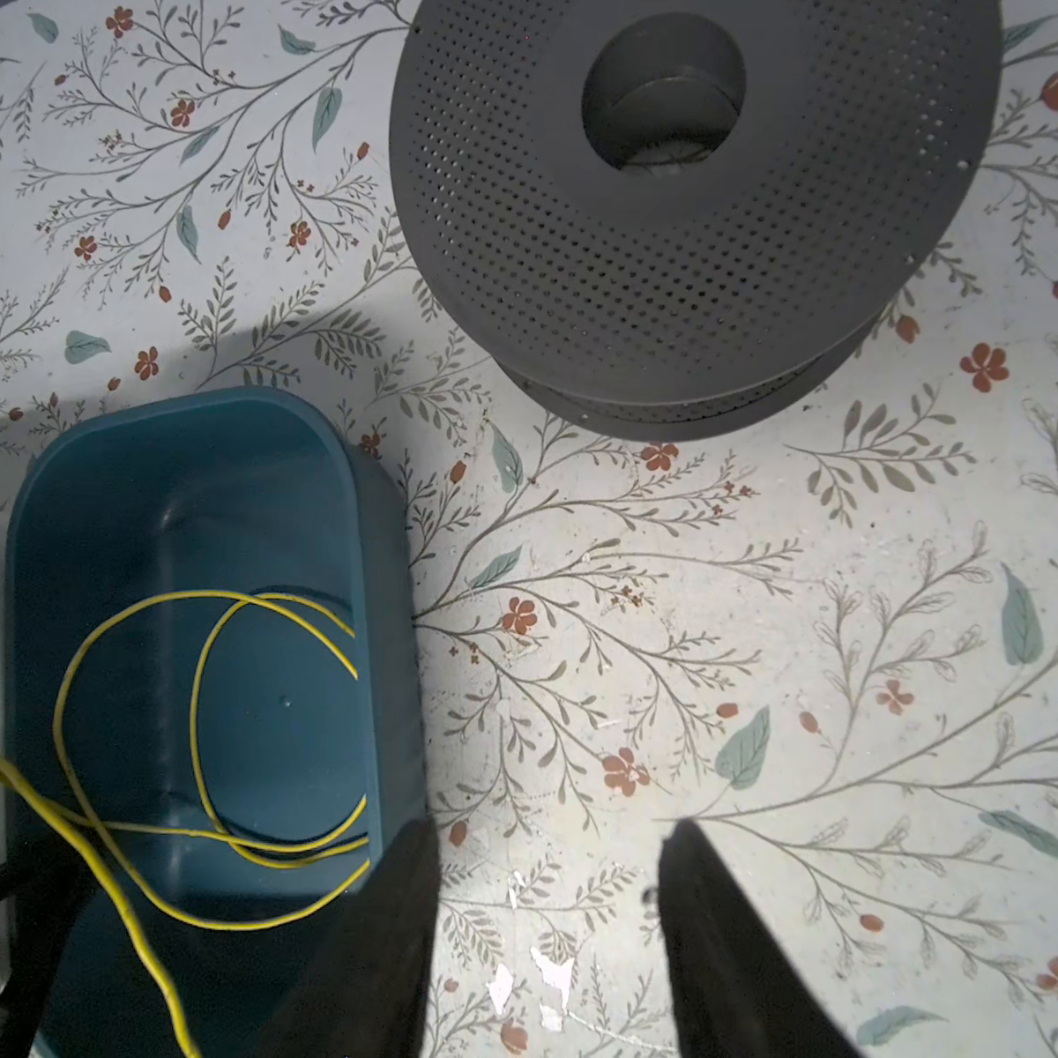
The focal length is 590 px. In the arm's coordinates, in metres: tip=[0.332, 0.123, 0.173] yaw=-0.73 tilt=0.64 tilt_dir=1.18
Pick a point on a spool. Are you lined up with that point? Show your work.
Spool: at (685, 178)
Where the gripper would land if lowered straight down: (637, 694)
Error right in the image ≈ 0.026 m
Error up in the image ≈ 0.166 m
Image right, in the arm's axes = (cos(yaw), sin(yaw)) = (cos(-0.73), sin(-0.73)) = (0.745, -0.667)
Image up, in the arm's axes = (-sin(yaw), cos(yaw)) = (0.667, 0.745)
Move = error right * image right + error up * image up = 0.026 * (0.745, -0.667) + 0.166 * (0.667, 0.745) = (0.130, 0.106) m
Goal = tip + move = (0.332, 0.123) + (0.130, 0.106) = (0.462, 0.229) m
Distance to move = sqrt(0.130^2 + 0.106^2) = 0.168 m
Lined up (within 0.02 m)? 0.168 >= 0.02, so no
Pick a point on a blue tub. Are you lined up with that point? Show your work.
Blue tub: at (215, 490)
Where the gripper would land if lowered straight down: (637, 694)
Error right in the image ≈ -0.209 m
Error up in the image ≈ 0.088 m
Image right, in the arm's axes = (cos(yaw), sin(yaw)) = (cos(-0.73), sin(-0.73)) = (0.745, -0.667)
Image up, in the arm's axes = (-sin(yaw), cos(yaw)) = (0.667, 0.745)
Move = error right * image right + error up * image up = -0.209 * (0.745, -0.667) + 0.088 * (0.667, 0.745) = (-0.097, 0.205) m
Goal = tip + move = (0.332, 0.123) + (-0.097, 0.205) = (0.235, 0.328) m
Distance to move = sqrt((-0.097)^2 + 0.205^2) = 0.227 m
Lined up (within 0.02 m)? 0.227 >= 0.02, so no
